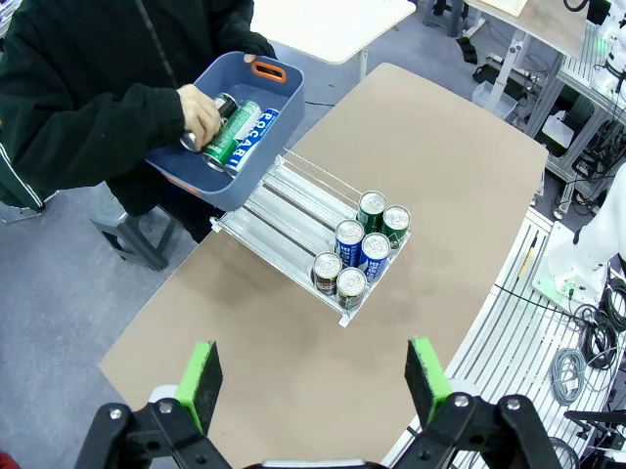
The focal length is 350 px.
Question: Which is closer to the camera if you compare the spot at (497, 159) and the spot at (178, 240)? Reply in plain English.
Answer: Looks like the spot at (497, 159).

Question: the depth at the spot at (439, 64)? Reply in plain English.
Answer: It's 7.7 ft away.

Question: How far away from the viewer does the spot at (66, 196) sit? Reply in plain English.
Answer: Approximately 6.5 ft.

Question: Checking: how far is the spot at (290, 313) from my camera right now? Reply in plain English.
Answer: It's about 2.3 ft away.

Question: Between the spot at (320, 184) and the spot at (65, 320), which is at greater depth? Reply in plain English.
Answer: My answer is the spot at (65, 320).

